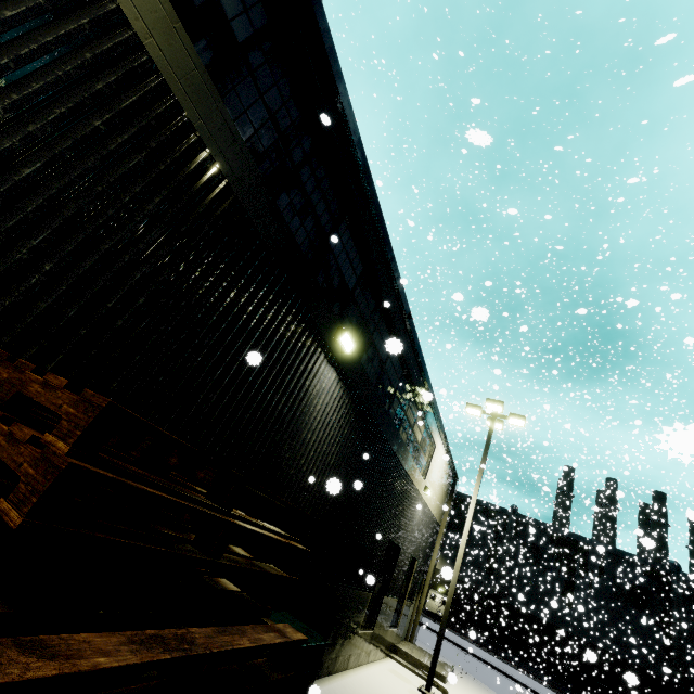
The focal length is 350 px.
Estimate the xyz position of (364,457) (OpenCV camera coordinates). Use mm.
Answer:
(278, 1707, 5383)

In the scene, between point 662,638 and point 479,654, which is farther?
point 662,638

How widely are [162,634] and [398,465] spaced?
31.7 ft

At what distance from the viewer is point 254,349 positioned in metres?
4.58

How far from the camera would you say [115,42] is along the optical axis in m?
2.76

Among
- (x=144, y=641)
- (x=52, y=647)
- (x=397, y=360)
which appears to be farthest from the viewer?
(x=397, y=360)

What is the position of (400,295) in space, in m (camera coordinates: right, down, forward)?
(1.27, -1.22, 8.22)

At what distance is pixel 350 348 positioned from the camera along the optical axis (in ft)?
21.0

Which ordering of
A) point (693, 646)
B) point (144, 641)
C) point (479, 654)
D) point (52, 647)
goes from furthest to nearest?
point (693, 646) → point (479, 654) → point (144, 641) → point (52, 647)

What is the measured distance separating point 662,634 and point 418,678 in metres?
45.7

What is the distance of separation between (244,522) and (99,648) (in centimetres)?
95

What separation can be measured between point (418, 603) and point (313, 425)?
14.8 metres

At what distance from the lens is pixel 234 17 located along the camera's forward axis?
377cm

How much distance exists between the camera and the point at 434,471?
1457 centimetres

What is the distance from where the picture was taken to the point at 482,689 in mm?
14703

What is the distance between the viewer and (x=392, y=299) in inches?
320

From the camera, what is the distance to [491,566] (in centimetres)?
4581

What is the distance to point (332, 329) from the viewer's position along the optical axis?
6.13 metres

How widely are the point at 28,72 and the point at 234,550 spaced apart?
360cm

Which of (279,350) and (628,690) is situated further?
(628,690)

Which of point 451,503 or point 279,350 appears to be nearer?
point 279,350

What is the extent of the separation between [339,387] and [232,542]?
4.11m

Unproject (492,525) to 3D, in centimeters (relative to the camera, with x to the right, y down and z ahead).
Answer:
(2062, 2522, 4906)
